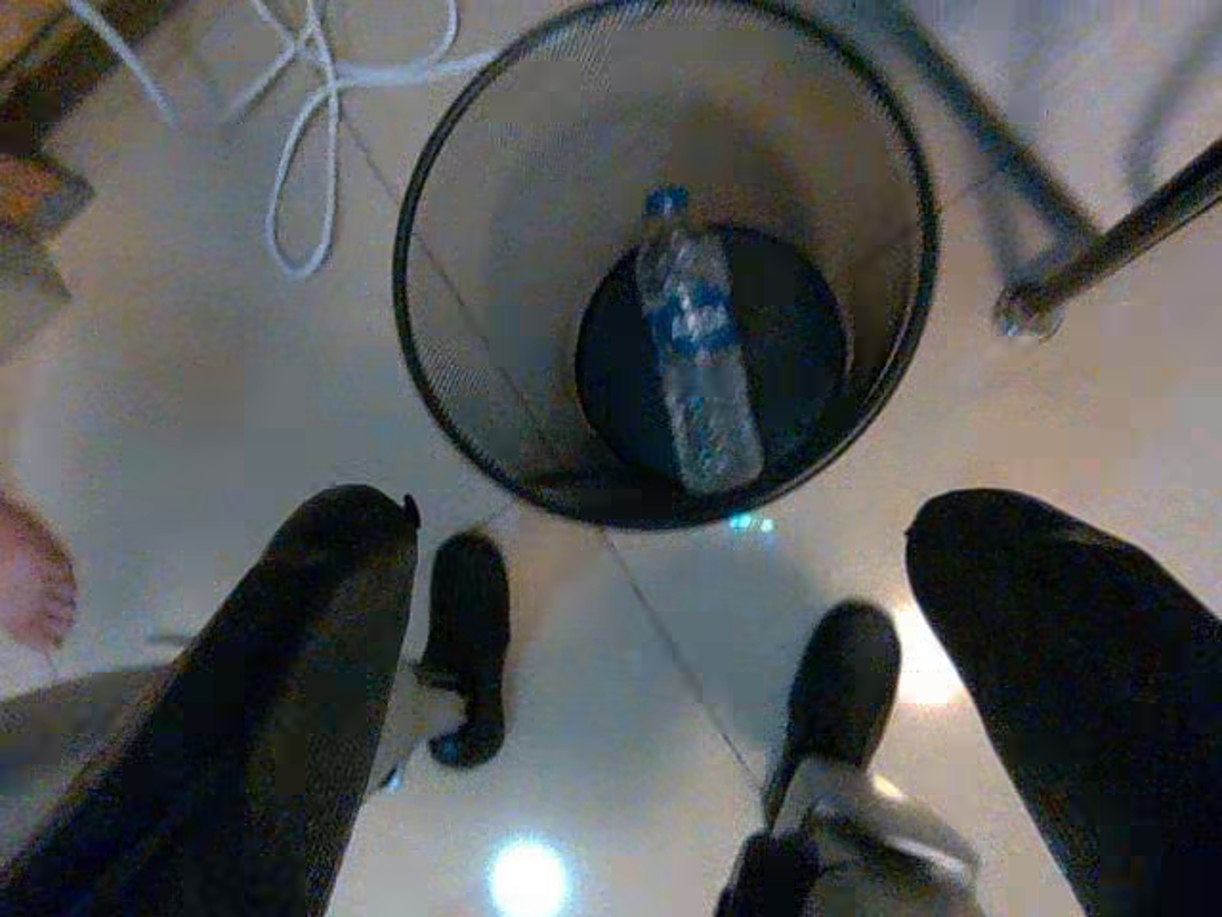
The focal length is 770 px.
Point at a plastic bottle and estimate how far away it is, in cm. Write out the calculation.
Position in the image: (680, 258)
Endpoints: (655, 347), (735, 330)
Span in the image = √((735 − 655)² + (347 − 330)²) = 82 px
Physical span ≈ 5.3 cm
Distance = focal length × physical span ÷ span in the image = 770 × 5.3 ÷ 82 = 49.8 cm
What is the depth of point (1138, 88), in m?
0.444
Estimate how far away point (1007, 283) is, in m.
0.537
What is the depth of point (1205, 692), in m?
0.060
